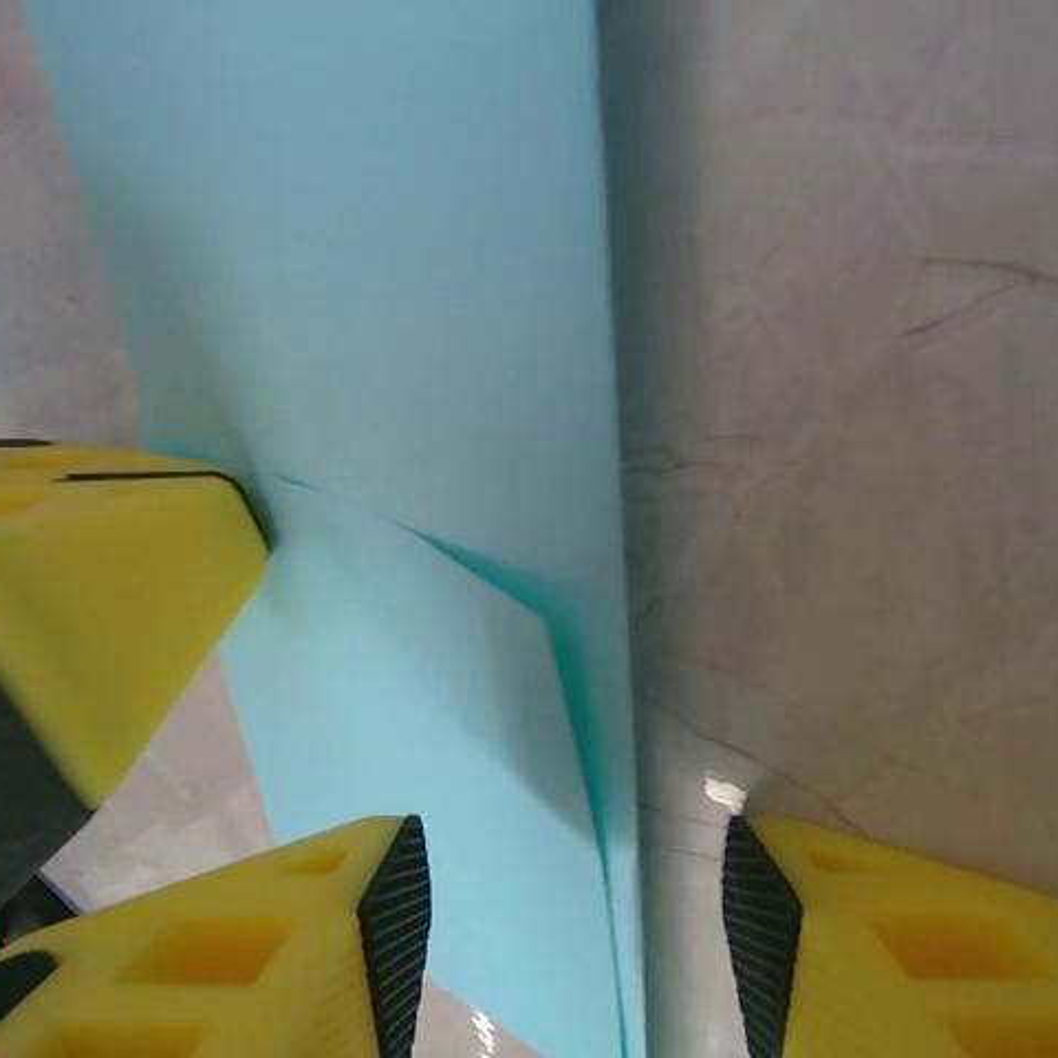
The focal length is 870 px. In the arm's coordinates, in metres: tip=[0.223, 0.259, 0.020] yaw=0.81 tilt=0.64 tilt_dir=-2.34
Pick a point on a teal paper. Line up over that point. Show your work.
Teal paper: at (344, 192)
Where the gripper would land: (626, 805)
Gap right in the picture: about -0.035 m
Gap up in the picture: about 0.065 m
Picture right, in the arm's axes = (cos(yaw), sin(yaw)) = (cos(0.81), sin(0.81)) = (0.689, 0.724)
Picture up, in the arm's axes = (-sin(yaw), cos(yaw)) = (-0.724, 0.689)
Move = gap right * picture right + gap up * picture up = -0.035 * (0.689, 0.724) + 0.065 * (-0.724, 0.689) = (-0.071, 0.019) m
Goal = tip + move = (0.223, 0.259) + (-0.071, 0.019) = (0.152, 0.278) m
Length of the move = sqrt((-0.071)^2 + 0.019^2) = 0.073 m
Lined up before moving (within 0.02 m)? 0.073 >= 0.02, so no
